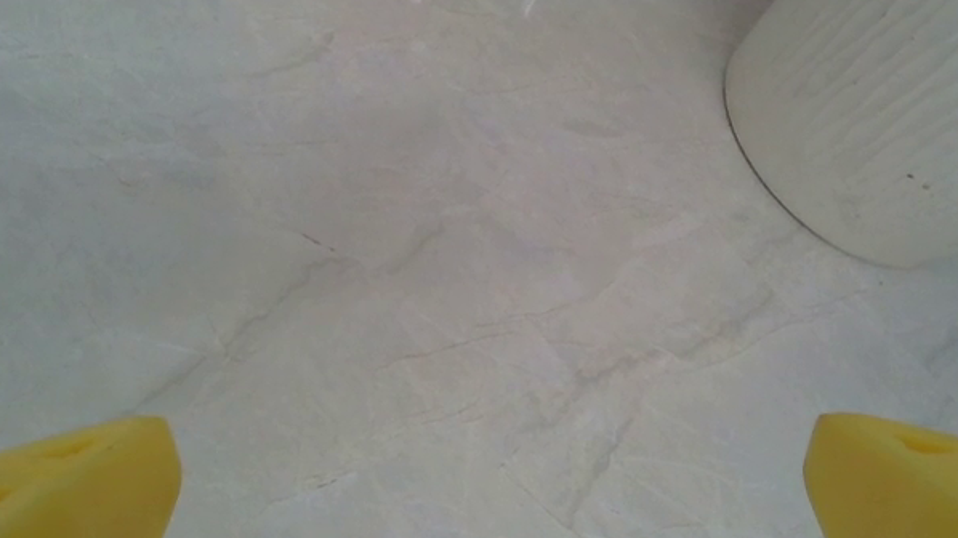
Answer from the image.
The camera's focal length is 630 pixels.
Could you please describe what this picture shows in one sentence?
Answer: A pale, marble-like surface with faint veins is seen from above, with part of a ribbed, off-white rounded object at the top right and two yellow gripper fingers at the lower corners.
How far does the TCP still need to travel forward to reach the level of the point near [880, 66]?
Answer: 10.4 inches.
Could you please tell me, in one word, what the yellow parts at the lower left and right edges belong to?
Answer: Gripper
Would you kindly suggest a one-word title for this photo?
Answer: Marble
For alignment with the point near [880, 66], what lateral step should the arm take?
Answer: 8.3 inches to the right.
